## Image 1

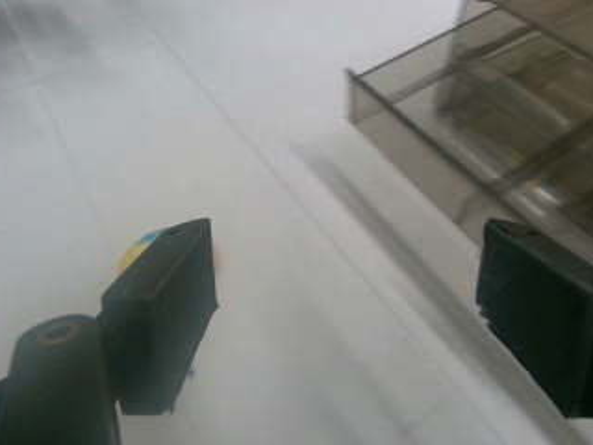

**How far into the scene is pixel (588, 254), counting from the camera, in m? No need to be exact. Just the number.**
0.19

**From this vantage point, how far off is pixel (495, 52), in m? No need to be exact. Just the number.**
0.19

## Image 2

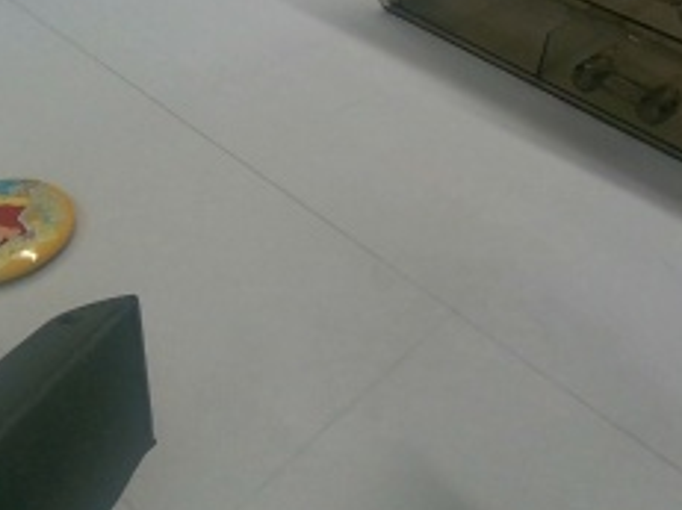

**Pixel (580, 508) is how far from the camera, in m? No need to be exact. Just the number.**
0.14

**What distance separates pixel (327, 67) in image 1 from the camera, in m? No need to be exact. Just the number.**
0.28

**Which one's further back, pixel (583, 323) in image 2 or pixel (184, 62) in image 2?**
pixel (184, 62) in image 2

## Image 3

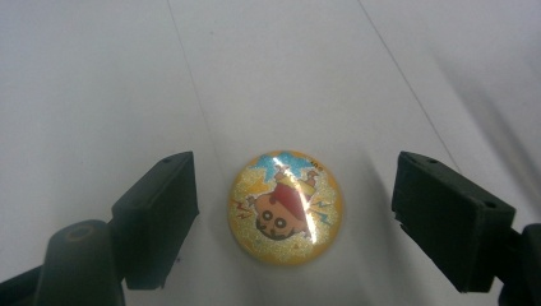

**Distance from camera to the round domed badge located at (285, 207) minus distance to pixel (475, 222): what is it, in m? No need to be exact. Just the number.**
0.04

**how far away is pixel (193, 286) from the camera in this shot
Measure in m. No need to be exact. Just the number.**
0.10

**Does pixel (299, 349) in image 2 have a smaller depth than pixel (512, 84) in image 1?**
Yes

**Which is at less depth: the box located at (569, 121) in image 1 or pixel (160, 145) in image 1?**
box located at (569, 121) in image 1

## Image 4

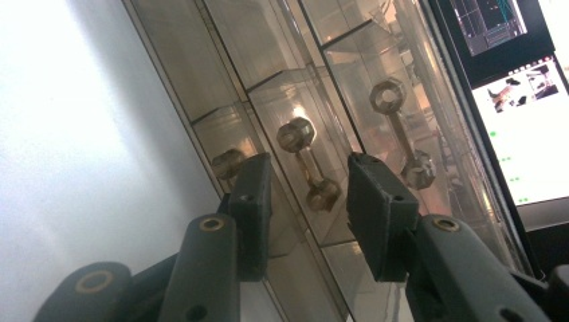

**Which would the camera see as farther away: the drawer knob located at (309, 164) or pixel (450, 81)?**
drawer knob located at (309, 164)

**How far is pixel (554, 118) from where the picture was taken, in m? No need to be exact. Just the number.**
1.28

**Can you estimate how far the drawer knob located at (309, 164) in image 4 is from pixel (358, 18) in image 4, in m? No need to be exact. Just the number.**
0.05

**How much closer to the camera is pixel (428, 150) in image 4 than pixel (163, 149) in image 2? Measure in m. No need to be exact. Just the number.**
0.13

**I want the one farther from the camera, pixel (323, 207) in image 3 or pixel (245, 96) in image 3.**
pixel (245, 96) in image 3

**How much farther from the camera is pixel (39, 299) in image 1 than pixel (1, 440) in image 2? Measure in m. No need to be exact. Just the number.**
0.12

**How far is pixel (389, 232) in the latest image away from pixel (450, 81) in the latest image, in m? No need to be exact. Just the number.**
0.05

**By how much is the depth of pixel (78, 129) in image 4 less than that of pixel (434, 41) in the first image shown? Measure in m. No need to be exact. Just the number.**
0.09

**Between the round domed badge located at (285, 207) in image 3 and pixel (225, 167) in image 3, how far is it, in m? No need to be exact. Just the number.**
0.03

